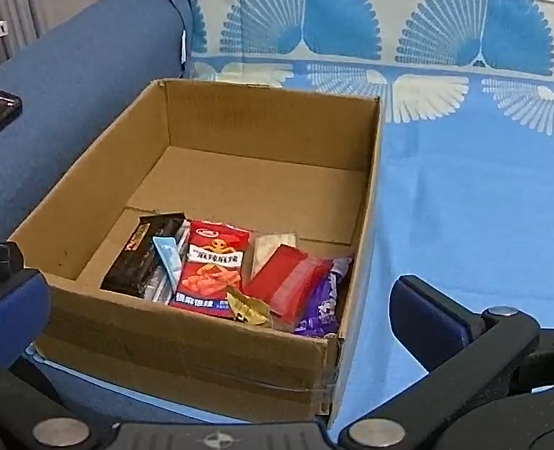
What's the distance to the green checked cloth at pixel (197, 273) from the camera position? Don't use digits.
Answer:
can't see any green checked cloth
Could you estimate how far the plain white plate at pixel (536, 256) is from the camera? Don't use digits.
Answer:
not visible
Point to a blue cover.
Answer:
(512, 245)
